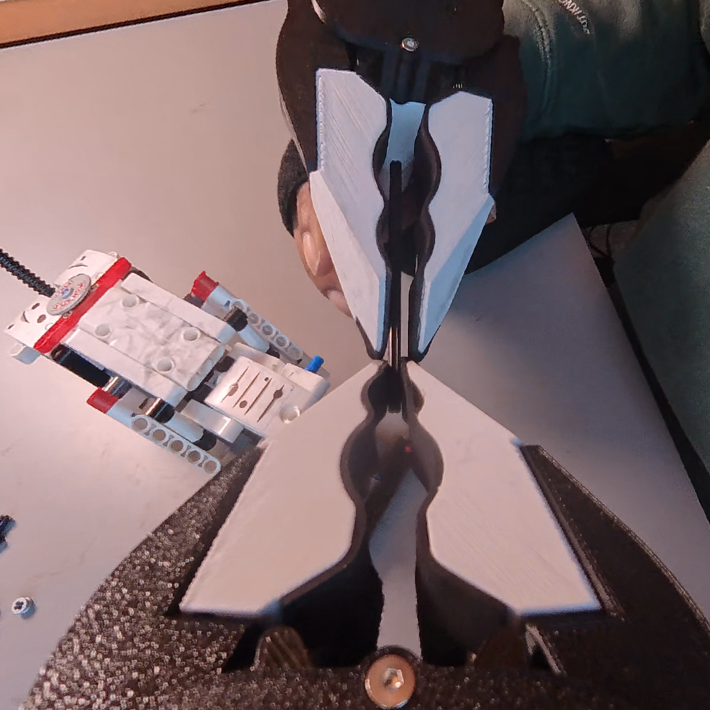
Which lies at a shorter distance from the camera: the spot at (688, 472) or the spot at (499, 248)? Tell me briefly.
It looks like the spot at (688, 472) is nearer.
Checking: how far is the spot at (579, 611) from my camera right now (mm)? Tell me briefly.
It's roughly 56 mm from the lens.
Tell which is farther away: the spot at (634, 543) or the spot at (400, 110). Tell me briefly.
The spot at (400, 110).
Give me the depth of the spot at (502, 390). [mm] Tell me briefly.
Roughly 235 mm.
